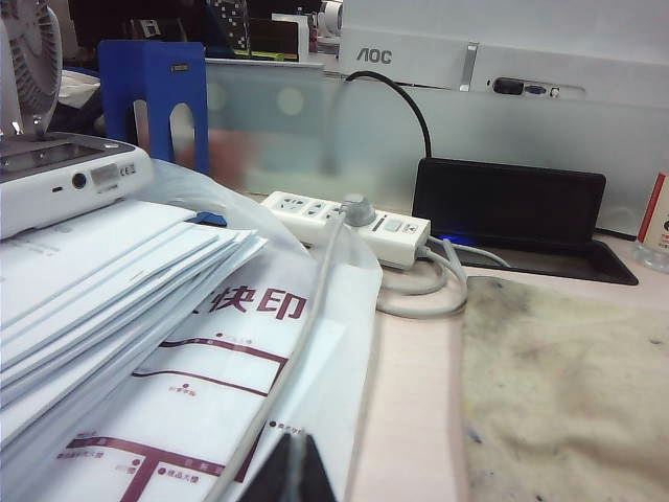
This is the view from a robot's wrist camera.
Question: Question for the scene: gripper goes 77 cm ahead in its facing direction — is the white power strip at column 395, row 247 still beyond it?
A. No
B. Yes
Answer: A.

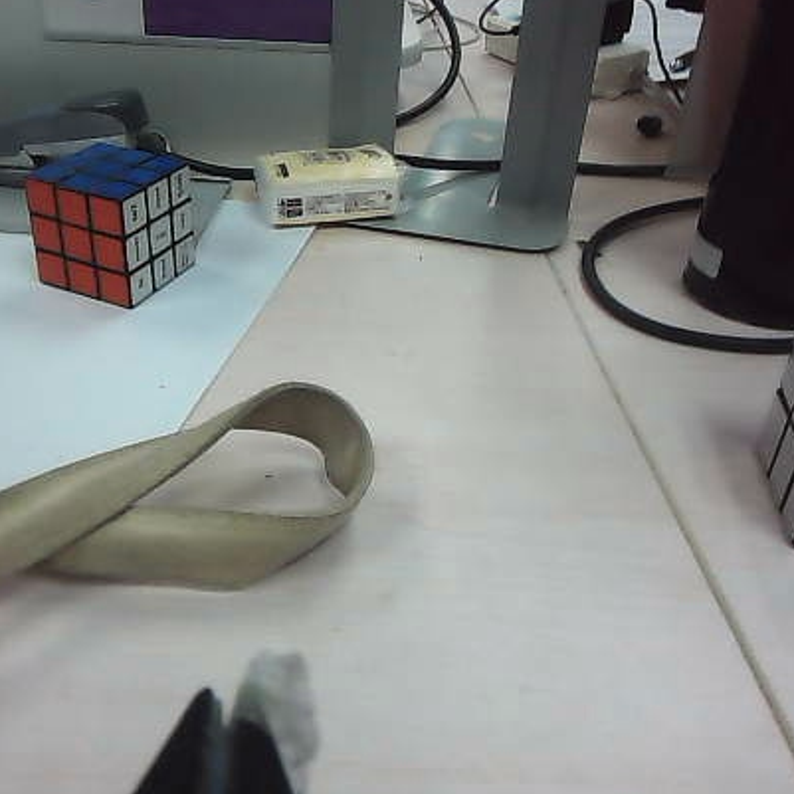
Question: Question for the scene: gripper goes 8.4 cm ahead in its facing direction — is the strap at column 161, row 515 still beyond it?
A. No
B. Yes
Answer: B.

